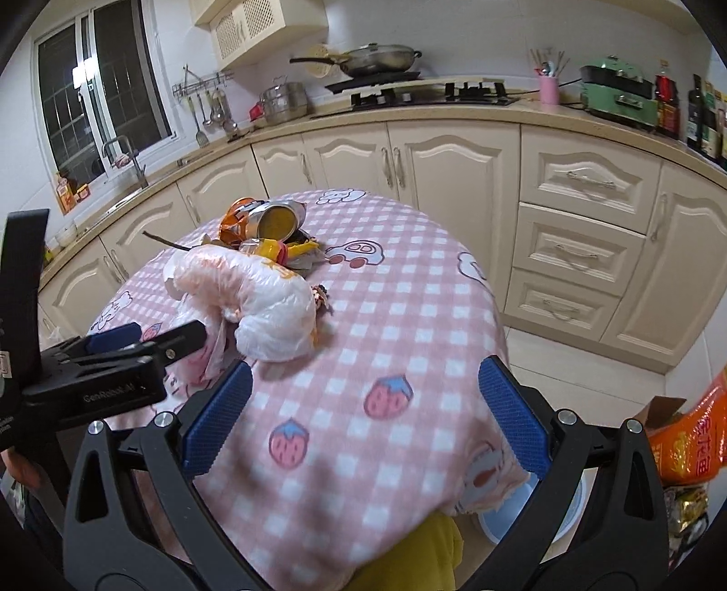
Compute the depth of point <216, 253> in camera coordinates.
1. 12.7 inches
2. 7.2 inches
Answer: 2.
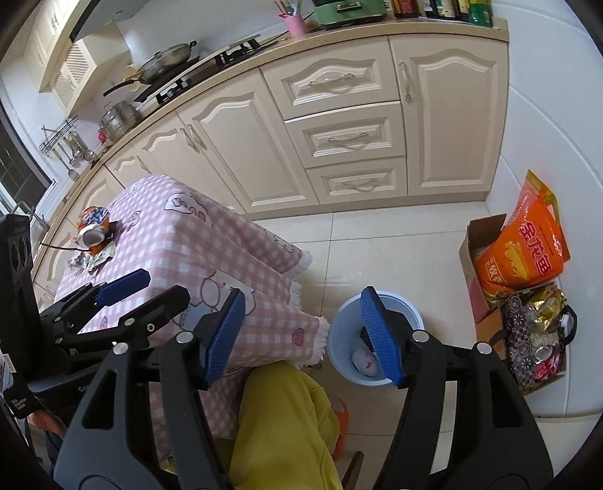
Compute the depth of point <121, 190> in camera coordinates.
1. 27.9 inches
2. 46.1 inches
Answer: 2.
